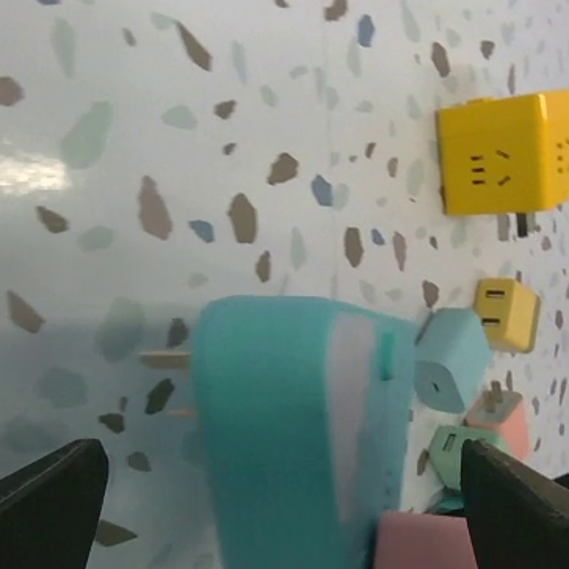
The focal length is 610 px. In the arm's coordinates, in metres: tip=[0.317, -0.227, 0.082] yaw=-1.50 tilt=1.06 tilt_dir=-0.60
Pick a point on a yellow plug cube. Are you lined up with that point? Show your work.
Yellow plug cube: at (511, 154)
Going straight down, the gripper lands at: (280, 452)
Gap right in the image ≈ 0.205 m
Gap up in the image ≈ 0.112 m
Image right, in the arm's axes = (cos(yaw), sin(yaw)) = (cos(-1.50), sin(-1.50)) = (0.071, -0.997)
Image up, in the arm's axes = (-sin(yaw), cos(yaw)) = (0.997, 0.071)
Move = gap right * image right + gap up * image up = 0.205 * (0.071, -0.997) + 0.112 * (0.997, 0.071) = (0.126, -0.196) m
New position = tip + move = (0.317, -0.227) + (0.126, -0.196) = (0.443, -0.423) m
Length of the move = sqrt(0.126^2 + (-0.196)^2) = 0.233 m
Lined up (within 0.02 m)? 0.233 >= 0.02, so no
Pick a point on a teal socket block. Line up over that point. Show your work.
Teal socket block: at (452, 350)
Going straight down, the gripper lands at: (280, 452)
Gap right in the image ≈ 0.186 m
Gap up in the image ≈ 0.010 m
Image right, in the arm's axes = (cos(yaw), sin(yaw)) = (cos(-1.50), sin(-1.50)) = (0.071, -0.997)
Image up, in the arm's axes = (-sin(yaw), cos(yaw)) = (0.997, 0.071)
Move = gap right * image right + gap up * image up = 0.186 * (0.071, -0.997) + 0.010 * (0.997, 0.071) = (0.023, -0.185) m
New position = tip + move = (0.317, -0.227) + (0.023, -0.185) = (0.340, -0.412) m
Length of the move = sqrt(0.023^2 + (-0.185)^2) = 0.186 m
Already lined up (within 0.02 m)? 0.186 >= 0.02, so no
